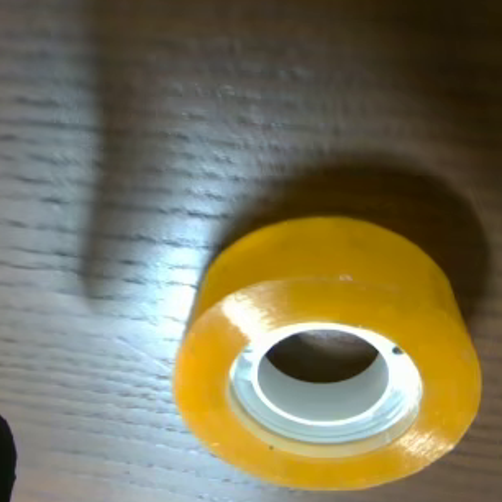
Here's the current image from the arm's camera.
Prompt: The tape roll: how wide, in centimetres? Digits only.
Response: 5.0

